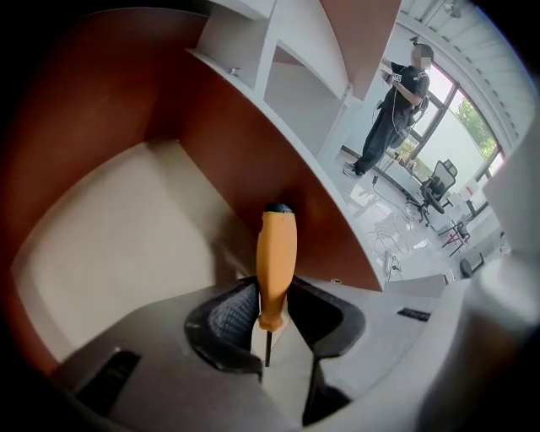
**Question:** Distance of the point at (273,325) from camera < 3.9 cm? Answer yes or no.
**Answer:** No

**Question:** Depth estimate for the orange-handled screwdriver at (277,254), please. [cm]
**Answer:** 8.6 cm

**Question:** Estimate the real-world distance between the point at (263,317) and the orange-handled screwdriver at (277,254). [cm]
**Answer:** 5.9 cm

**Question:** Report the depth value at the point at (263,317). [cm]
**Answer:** 8.9 cm

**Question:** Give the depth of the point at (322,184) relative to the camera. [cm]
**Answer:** 6.7 cm

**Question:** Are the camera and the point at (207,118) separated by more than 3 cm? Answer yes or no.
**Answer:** Yes

